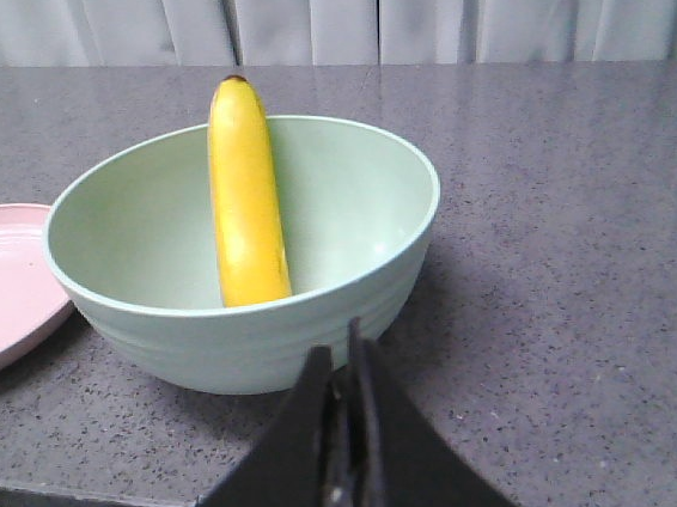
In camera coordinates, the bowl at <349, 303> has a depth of 24.2 cm.
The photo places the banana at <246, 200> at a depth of 33.8 cm.
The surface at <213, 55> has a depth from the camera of 80.4 cm.
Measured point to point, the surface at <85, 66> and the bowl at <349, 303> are 77.0 cm apart.
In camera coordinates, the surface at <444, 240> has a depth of 42.6 cm.
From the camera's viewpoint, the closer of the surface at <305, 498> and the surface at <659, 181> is the surface at <305, 498>.
